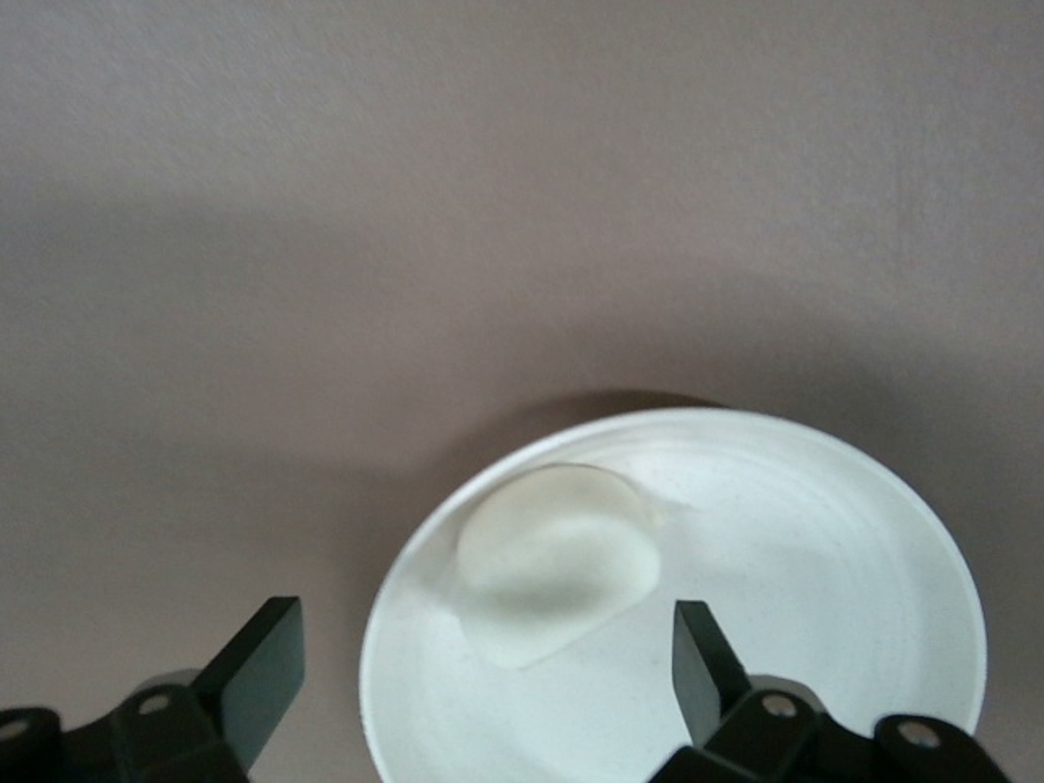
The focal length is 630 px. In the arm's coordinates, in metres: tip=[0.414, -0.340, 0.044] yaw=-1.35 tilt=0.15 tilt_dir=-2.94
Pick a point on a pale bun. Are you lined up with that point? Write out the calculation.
Pale bun: at (558, 563)
Spot straight below the gripper: (494, 570)
Error right in the image ~ 0.021 m
Error up in the image ~ 0.002 m
Image right, in the arm's axes = (cos(yaw), sin(yaw)) = (cos(-1.35), sin(-1.35)) = (0.219, -0.976)
Image up, in the arm's axes = (-sin(yaw), cos(yaw)) = (0.976, 0.219)
Move = error right * image right + error up * image up = 0.021 * (0.219, -0.976) + 0.002 * (0.976, 0.219) = (0.007, -0.020) m
Target = tip + move = (0.414, -0.340) + (0.007, -0.020) = (0.421, -0.360) m
Length of the move = sqrt(0.007**2 + (-0.020)**2) = 0.021 m
Lined up (within 0.02 m)? 0.021 >= 0.02, so no
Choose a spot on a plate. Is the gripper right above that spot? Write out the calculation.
Plate: at (816, 539)
Spot straight below the gripper: (494, 570)
Error right in the image ~ 0.106 m
Error up in the image ~ 0.003 m
Image right, in the arm's axes = (cos(yaw), sin(yaw)) = (cos(-1.35), sin(-1.35)) = (0.219, -0.976)
Image up, in the arm's axes = (-sin(yaw), cos(yaw)) = (0.976, 0.219)
Move = error right * image right + error up * image up = 0.106 * (0.219, -0.976) + 0.003 * (0.976, 0.219) = (0.026, -0.103) m
Target = tip + move = (0.414, -0.340) + (0.026, -0.103) = (0.440, -0.443) m
Length of the move = sqrt(0.026**2 + (-0.103)**2) = 0.106 m
Lined up (within 0.02 m)? 0.106 >= 0.02, so no
